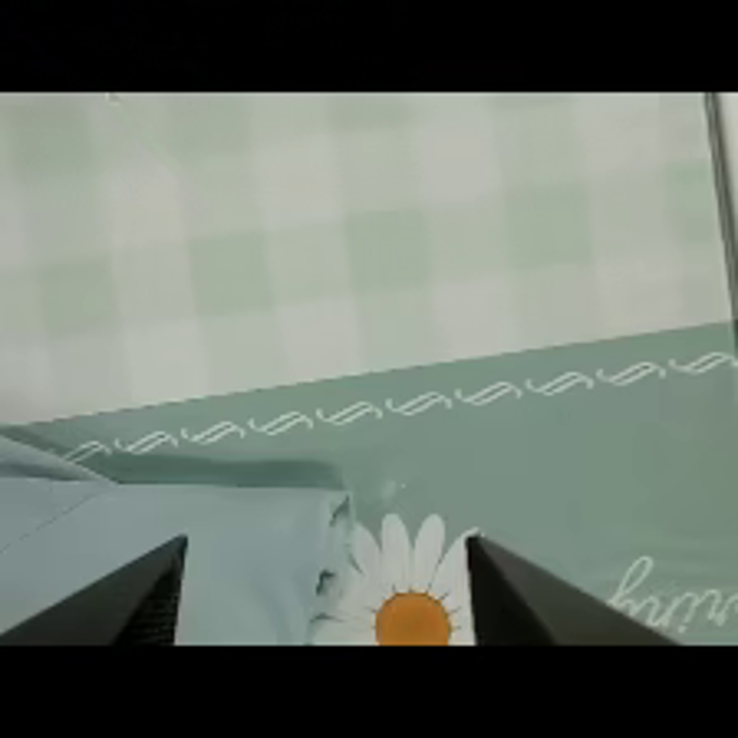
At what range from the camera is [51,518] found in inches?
15.73

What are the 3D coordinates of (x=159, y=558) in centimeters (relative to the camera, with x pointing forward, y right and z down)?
(17.6, -3.7, 3.5)

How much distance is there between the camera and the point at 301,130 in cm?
38.8

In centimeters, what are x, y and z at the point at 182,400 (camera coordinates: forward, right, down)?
(39.7, -7.2, -0.5)

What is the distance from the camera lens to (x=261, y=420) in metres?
0.397

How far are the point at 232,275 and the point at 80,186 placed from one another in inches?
3.56

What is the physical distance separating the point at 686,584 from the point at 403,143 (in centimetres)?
27.2

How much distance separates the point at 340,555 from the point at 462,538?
0.064 m

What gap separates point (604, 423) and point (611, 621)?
0.269 m

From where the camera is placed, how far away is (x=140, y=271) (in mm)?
393

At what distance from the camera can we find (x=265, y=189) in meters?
0.390

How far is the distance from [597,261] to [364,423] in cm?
14.6

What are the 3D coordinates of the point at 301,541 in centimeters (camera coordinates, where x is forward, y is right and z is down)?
(39.7, -1.0, 7.0)

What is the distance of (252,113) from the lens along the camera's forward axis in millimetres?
388

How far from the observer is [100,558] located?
0.399 m

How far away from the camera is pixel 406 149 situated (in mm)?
387

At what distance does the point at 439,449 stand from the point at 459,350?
53 mm

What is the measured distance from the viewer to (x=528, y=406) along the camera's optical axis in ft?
1.288
